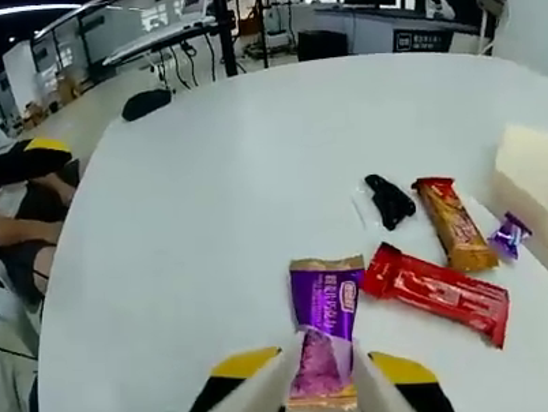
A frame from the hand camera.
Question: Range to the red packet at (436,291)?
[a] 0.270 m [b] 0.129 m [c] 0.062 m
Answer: b

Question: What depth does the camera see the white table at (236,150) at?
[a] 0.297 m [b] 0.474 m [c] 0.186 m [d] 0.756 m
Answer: a

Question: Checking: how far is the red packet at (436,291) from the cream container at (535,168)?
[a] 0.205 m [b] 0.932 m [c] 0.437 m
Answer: a

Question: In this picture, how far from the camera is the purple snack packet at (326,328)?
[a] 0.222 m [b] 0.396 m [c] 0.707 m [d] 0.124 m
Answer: d

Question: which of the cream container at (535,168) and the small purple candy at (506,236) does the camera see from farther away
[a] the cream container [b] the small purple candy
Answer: a

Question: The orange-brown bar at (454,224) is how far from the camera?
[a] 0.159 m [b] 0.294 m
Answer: a

